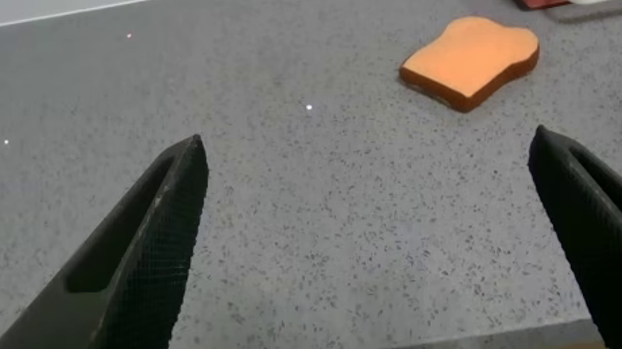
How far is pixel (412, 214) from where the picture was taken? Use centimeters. Maybe 31.4 centimeters.
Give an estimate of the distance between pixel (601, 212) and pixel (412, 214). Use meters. Just about 0.230 meters.
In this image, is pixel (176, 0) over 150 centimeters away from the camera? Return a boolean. false
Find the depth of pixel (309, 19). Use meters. Depth: 0.537 meters.
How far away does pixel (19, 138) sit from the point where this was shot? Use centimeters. The depth is 46.3 centimeters.
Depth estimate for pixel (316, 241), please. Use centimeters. Close to 31.3 centimeters.
